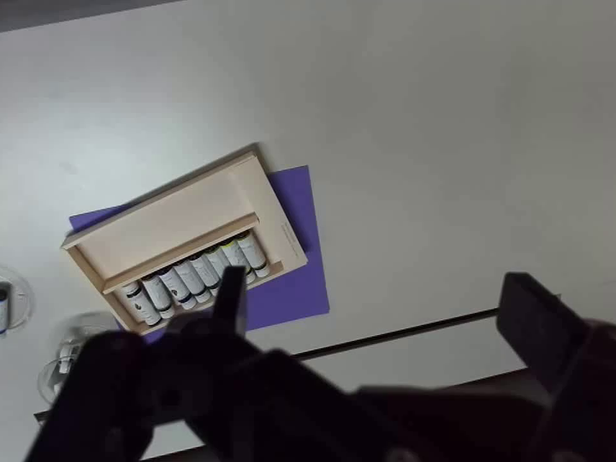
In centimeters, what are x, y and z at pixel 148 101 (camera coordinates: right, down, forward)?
(-19.4, -15.8, 56.6)

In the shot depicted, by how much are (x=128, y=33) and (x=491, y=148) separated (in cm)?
51.1

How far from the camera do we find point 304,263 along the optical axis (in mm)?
690

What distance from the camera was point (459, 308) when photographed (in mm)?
836

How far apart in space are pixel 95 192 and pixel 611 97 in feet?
2.408

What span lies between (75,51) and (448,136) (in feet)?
1.609

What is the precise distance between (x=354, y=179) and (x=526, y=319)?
53.8cm

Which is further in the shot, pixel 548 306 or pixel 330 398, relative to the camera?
pixel 548 306

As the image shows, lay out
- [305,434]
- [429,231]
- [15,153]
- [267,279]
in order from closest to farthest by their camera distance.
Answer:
[305,434] → [15,153] → [267,279] → [429,231]

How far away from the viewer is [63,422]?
0.082 m

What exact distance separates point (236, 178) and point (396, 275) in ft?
1.034

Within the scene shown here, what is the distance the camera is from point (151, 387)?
0.109 meters

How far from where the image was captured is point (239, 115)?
1.957 ft

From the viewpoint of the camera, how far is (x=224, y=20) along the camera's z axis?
542 mm

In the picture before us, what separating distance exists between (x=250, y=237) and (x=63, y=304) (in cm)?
29.4

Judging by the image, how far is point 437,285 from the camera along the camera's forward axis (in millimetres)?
802

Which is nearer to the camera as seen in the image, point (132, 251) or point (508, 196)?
point (132, 251)

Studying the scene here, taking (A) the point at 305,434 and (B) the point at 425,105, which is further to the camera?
(B) the point at 425,105

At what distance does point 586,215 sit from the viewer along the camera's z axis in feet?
2.612

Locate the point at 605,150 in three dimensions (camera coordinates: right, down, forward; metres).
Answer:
(0.453, -0.123, 0.740)

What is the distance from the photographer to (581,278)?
862 millimetres

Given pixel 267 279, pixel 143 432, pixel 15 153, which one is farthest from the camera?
pixel 267 279

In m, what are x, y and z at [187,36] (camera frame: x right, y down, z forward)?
(-0.140, -0.226, 0.541)
